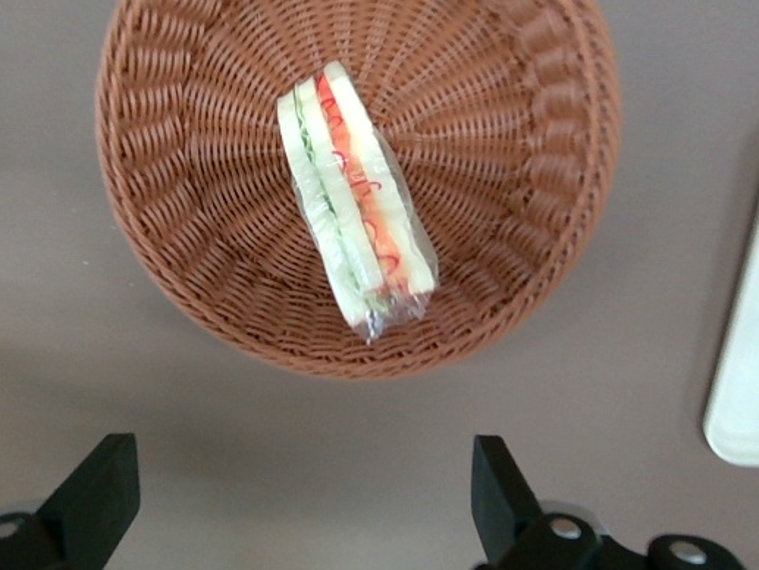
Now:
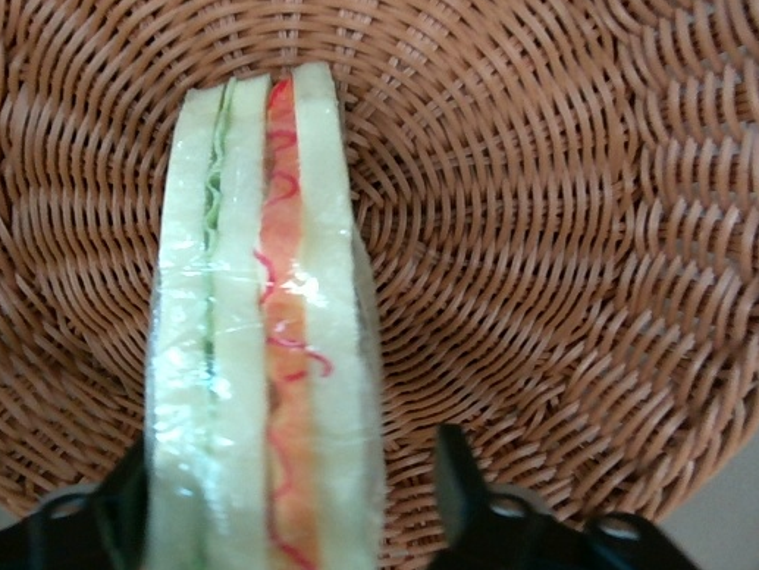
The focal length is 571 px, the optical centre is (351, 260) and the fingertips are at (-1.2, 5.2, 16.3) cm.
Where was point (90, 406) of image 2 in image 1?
[275, 298]
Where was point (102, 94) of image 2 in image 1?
[233, 121]
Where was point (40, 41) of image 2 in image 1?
[196, 108]
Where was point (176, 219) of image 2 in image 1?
[293, 155]
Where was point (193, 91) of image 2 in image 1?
[279, 98]
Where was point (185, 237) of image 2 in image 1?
[300, 159]
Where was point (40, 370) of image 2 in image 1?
[245, 285]
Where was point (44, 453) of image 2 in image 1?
[263, 323]
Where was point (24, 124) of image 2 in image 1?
[198, 153]
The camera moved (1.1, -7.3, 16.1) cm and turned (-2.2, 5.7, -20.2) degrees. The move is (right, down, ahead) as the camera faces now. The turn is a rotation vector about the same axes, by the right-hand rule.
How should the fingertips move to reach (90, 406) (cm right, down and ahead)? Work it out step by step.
In image 1: (275, 298)
Lens distortion: small
With the camera's turn undone = (275, 298) rotated by (2.2, -5.7, 20.2) degrees = (213, 238)
Disparity in y = 238 - 406 = -168 px
Pixels from centre = 238 - 260 = -22 px
Depth = (focal length * move down - pixels from centre * move ahead) / disparity = (571 * (-7.3) - (-22) * 16.1) / (-168) = (-4168.3 - (-354.2)) / (-168) = -3814.1 / (-168) = 22.7 cm
Right of the camera = (x - centre x) * depth / focal length = (90 - 351) * 22.7 / 571 = -10.4 cm
Down from the camera = (y - centre y) * depth / focal length = (406 - 260) * 22.7 / 571 = 5.8 cm
Offset = (right, down, depth) - fingertips = (-10.4, 5.8, 22.7) - (-1.2, 5.2, 16.3) = (-9.2, 0.6, 6.4) cm
Between the fingers? no
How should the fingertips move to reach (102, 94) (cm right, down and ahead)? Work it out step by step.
In image 1: (233, 121)
Lens distortion: small
With the camera's turn undone = (233, 121) rotated by (2.2, -5.7, 20.2) degrees = (234, 51)
Disparity in x = 234 - 102 = 132 px
Pixels from centre = 234 - 351 = -117 px
Depth = (focal length * move right - pixels from centre * move ahead) / disparity = (571 * 1.1 - (-117) * 16.1) / 132 = (628.1 - (-1883.7)) / 132 = 2511.8 / 132 = 19.0 cm
Right of the camera = (x - centre x) * depth / focal length = (102 - 351) * 19.0 / 571 = -8.3 cm
Down from the camera = (y - centre y) * depth / focal length = (94 - 260) * 19.0 / 571 = -5.5 cm
Offset = (right, down, depth) - fingertips = (-8.3, -5.5, 19.0) - (-1.2, 5.2, 16.3) = (-7.1, -10.7, 2.7) cm
Between the fingers? no
